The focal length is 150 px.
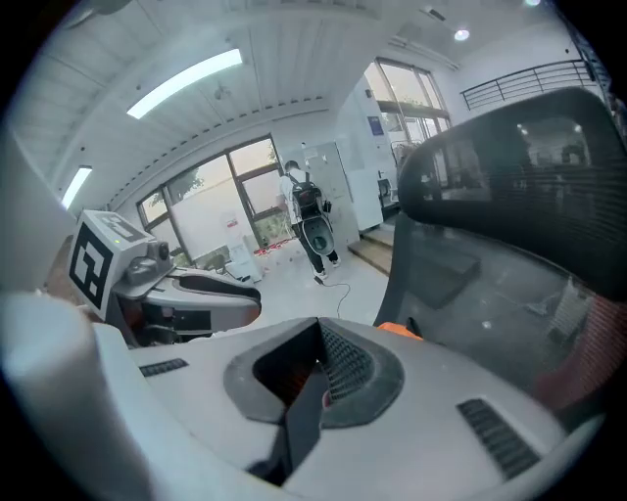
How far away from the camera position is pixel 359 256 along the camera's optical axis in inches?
89.74

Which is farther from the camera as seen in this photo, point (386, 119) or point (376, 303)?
point (386, 119)

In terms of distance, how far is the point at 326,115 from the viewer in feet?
7.953

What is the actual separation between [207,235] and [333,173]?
2.917m

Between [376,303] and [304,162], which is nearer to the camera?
[376,303]

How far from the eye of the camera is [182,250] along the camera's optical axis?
9.016 feet

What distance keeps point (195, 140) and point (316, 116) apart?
2422mm

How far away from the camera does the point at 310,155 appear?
2.175 meters

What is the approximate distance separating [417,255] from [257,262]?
8.662 ft

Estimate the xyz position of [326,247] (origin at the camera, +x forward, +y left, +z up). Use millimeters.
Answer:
(1747, -118, -24)

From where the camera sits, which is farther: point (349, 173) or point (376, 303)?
point (349, 173)

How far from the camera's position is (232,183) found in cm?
267.8

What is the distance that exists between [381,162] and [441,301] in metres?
3.441

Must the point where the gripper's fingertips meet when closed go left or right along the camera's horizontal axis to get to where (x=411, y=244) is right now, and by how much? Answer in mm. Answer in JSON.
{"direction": "right", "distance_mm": 242}

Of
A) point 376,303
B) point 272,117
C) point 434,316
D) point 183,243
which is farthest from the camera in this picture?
point 183,243

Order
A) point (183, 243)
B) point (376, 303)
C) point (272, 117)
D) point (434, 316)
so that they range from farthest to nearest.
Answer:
point (183, 243), point (272, 117), point (376, 303), point (434, 316)

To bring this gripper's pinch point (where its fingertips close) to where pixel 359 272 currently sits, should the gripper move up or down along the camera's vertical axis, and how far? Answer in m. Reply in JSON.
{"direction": "down", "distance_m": 0.317}

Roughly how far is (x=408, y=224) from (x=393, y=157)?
352.5 cm

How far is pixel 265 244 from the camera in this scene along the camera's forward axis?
123.19 inches

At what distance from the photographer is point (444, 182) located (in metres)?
0.187

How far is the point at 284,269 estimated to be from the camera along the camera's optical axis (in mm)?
2599

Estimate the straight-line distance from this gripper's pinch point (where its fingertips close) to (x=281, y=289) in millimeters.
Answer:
2224

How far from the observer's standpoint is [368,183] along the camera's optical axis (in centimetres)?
245.1

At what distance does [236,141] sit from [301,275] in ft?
9.559

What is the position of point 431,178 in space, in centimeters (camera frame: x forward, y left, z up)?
(20.6, -19.9, 11.6)

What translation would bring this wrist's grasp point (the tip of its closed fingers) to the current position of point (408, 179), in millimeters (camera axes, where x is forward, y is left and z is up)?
(138, -182, 179)

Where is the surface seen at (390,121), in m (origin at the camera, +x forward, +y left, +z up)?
(2.946, -1.917, 3.222)
